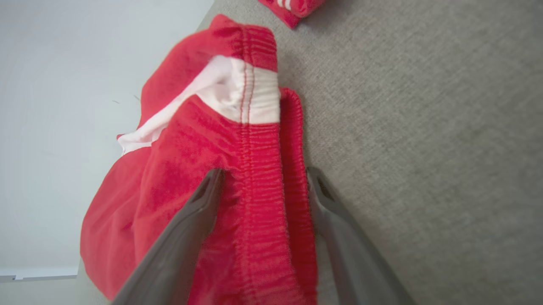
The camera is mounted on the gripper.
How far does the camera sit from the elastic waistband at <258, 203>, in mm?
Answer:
About 92 millimeters
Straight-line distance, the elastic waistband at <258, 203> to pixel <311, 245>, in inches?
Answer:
About 1.2 inches
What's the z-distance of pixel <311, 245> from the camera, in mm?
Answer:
About 91 millimeters
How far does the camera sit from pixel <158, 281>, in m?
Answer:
About 0.058 meters
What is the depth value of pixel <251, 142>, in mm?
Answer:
About 98 millimeters
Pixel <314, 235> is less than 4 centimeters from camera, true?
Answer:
No
